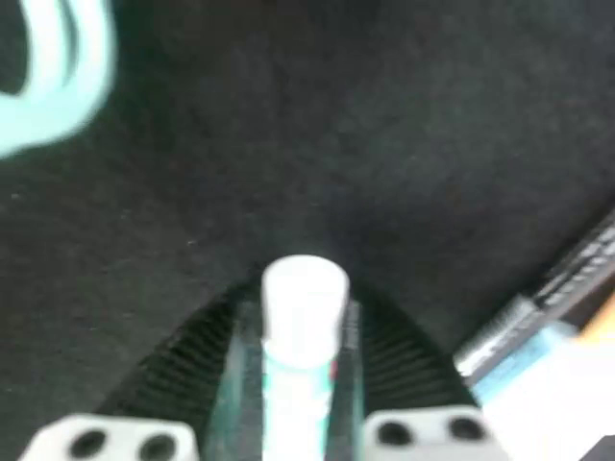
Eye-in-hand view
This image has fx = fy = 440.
the spot at (x=453, y=123) depth (from camera): 95 millimeters
farther from lens, the spot at (x=553, y=378) or the white-tipped teal stick at (x=302, y=294): the spot at (x=553, y=378)
the spot at (x=224, y=339) depth from viewpoint: 102 millimeters
farther target (the spot at (x=421, y=155), the spot at (x=370, y=424)): the spot at (x=421, y=155)
the spot at (x=106, y=20) depth: 89 millimeters
distance from camera to the spot at (x=459, y=49): 87 millimeters
the white-tipped teal stick at (x=302, y=294) → the spot at (x=224, y=339) length: 23 millimeters
